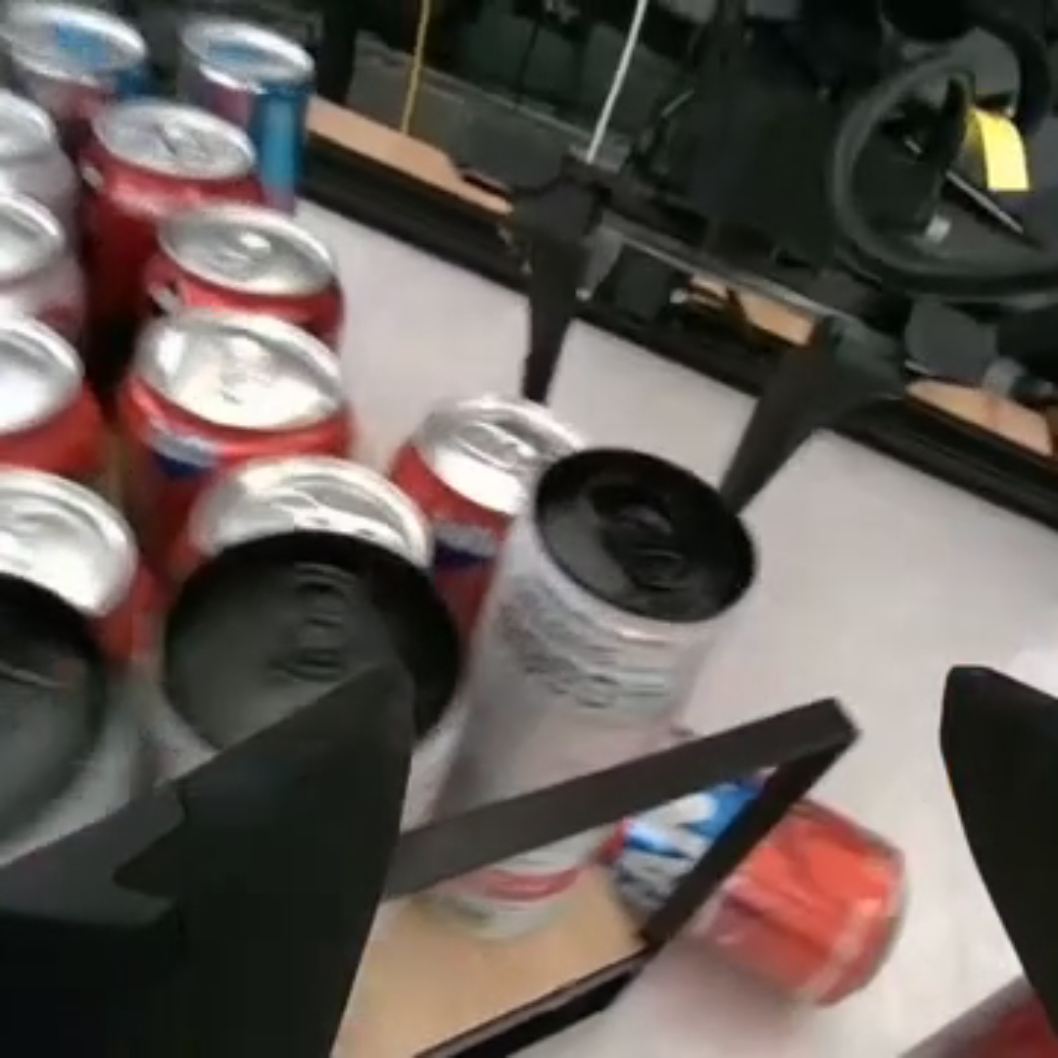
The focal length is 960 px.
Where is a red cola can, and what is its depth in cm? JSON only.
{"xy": [233, 398], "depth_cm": 25.4}
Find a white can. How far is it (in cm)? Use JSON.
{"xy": [624, 568], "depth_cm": 20.5}
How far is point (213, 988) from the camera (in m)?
0.062
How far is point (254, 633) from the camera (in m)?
0.163
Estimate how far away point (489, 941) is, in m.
0.295
